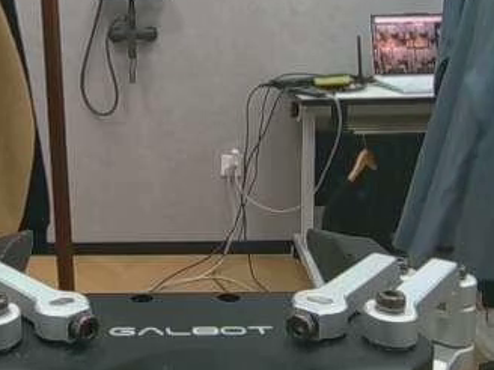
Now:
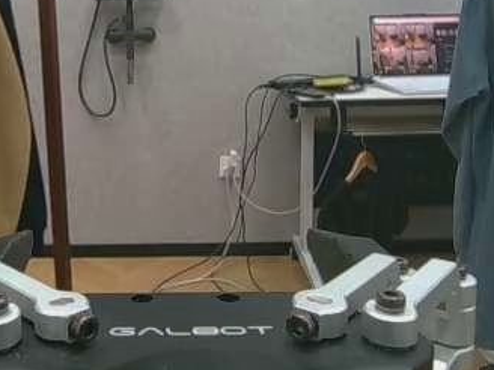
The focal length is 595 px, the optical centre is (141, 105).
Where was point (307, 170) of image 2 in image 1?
[308, 169]
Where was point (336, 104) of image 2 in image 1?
[337, 103]
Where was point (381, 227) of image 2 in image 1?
[381, 227]
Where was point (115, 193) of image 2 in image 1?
[117, 191]
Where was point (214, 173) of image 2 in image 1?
[216, 172]
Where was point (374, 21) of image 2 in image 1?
[375, 21]
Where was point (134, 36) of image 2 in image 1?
[136, 35]
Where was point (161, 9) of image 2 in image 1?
[163, 8]
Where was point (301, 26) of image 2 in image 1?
[303, 25]
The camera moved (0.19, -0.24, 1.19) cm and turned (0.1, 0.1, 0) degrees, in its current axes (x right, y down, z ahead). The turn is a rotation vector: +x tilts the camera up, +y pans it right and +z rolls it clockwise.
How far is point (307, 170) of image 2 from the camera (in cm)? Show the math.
In image 1: (308, 169)
Lens distortion: small
Corrected for the turn = (308, 169) rotated by (-0.1, -0.1, 0) degrees = (307, 170)
Shift in x = 307 - 307 = 0 px, too small to triangulate
Estimated depth ~ 216.6 cm
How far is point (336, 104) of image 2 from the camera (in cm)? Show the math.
In image 1: (337, 103)
Lens distortion: small
Corrected for the turn = (337, 103) rotated by (-0.1, -0.1, 0) degrees = (336, 104)
Shift in x = 336 - 336 = 0 px, too small to triangulate
Estimated depth ~ 184.0 cm
